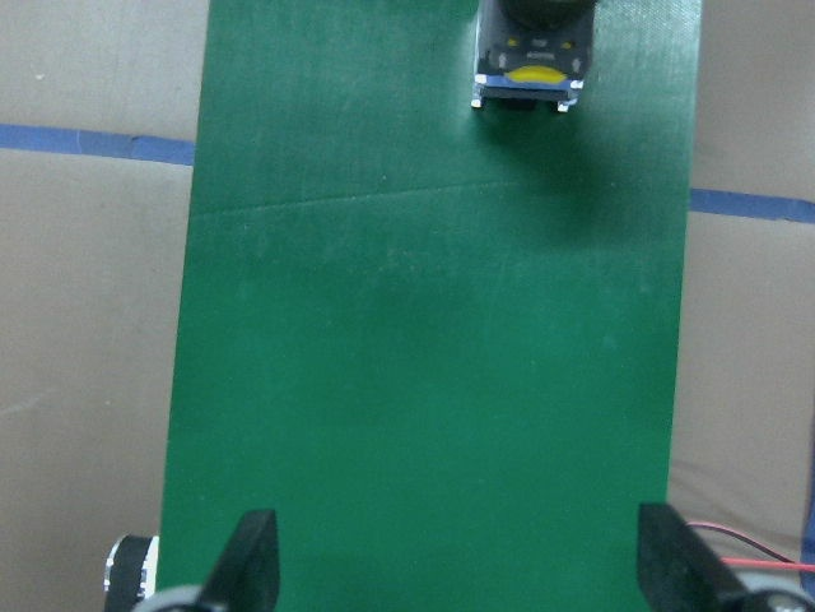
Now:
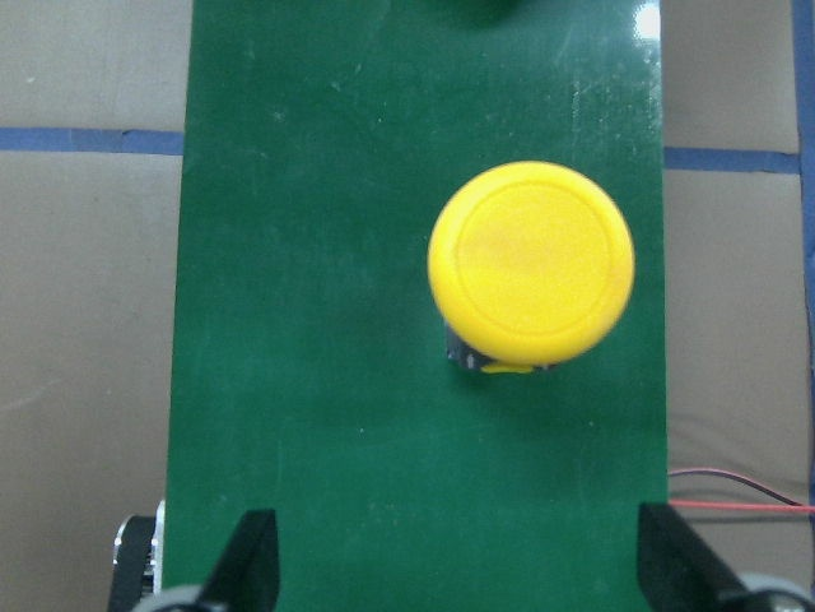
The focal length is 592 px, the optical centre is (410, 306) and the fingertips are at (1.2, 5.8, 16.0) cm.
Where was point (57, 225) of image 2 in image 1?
[61, 229]
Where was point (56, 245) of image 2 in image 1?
[59, 250]
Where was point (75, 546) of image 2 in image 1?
[69, 555]
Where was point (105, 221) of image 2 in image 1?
[110, 228]
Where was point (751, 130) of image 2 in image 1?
[778, 177]
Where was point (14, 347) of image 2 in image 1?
[13, 352]
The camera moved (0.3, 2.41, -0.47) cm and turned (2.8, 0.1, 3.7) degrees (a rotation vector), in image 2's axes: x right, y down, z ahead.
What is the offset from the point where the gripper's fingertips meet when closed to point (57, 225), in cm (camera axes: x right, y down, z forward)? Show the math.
Same point in image 1: (61, 229)
Lens distortion: small
Without the rotation = (61, 229) rotated by (-2.8, -0.1, -3.7) degrees = (58, 281)
Disparity in y = 281 - 225 = 56 px
Pixels from centre = 281 - 306 = -25 px
Depth = (focal length × move down - pixels from centre × move ahead) / disparity = (592 × 2.41 - (-25) × (-0.47)) / 56 = (1426.72 - 11.75) / 56 = 1414.97 / 56 = 25.3 cm
Right of the camera = (x - centre x) × depth / focal length = (57 - 410) × 25.3 / 592 = -15.1 cm
Down from the camera = (y - centre y) × depth / focal length = (225 - 306) × 25.3 / 592 = -3.5 cm
Offset = (right, down, depth) - fingertips = (-15.1, -3.5, 25.3) - (1.2, 5.8, 16.0) = (-16.3, -9.3, 9.3) cm
Between the fingers? no
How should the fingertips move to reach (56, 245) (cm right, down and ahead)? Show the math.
Same point in image 1: (59, 250)
Lens distortion: small
Without the rotation = (59, 250) rotated by (-2.8, -0.1, -3.7) degrees = (57, 302)
Disparity in y = 302 - 245 = 57 px
Pixels from centre = 302 - 306 = -4 px
Depth = (focal length × move down - pixels from centre × move ahead) / disparity = (592 × 2.41 - (-4) × (-0.47)) / 57 = (1426.72 - 1.88) / 57 = 1424.84 / 57 = 25.0 cm
Right of the camera = (x - centre x) × depth / focal length = (56 - 410) × 25.0 / 592 = -14.9 cm
Down from the camera = (y - centre y) × depth / focal length = (245 - 306) × 25.0 / 592 = -2.6 cm
Offset = (right, down, depth) - fingertips = (-14.9, -2.6, 25.0) - (1.2, 5.8, 16.0) = (-16.1, -8.4, 9.0) cm
Between the fingers? no
